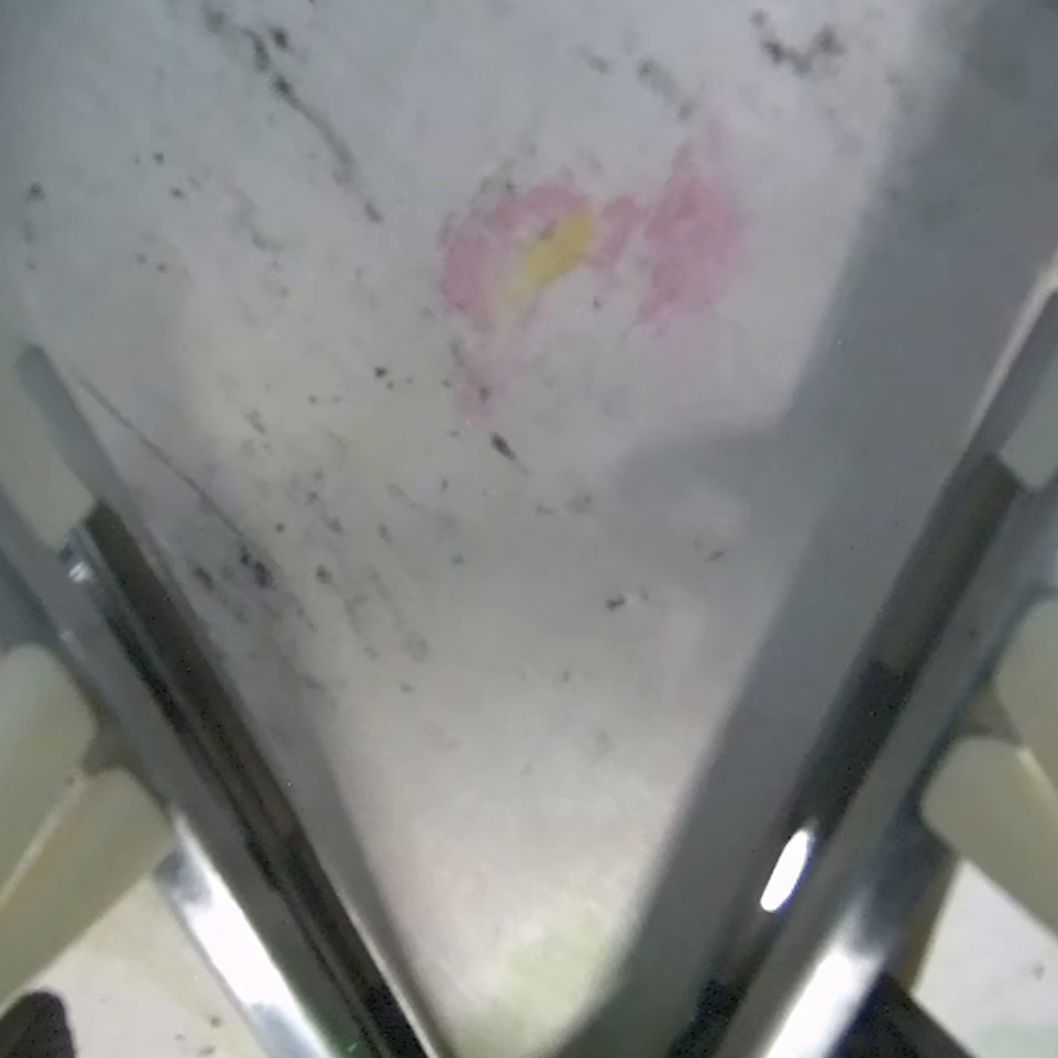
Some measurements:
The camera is 0.09 m above the table.
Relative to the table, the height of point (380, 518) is 0.00 m.
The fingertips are 0.02 m off the table.
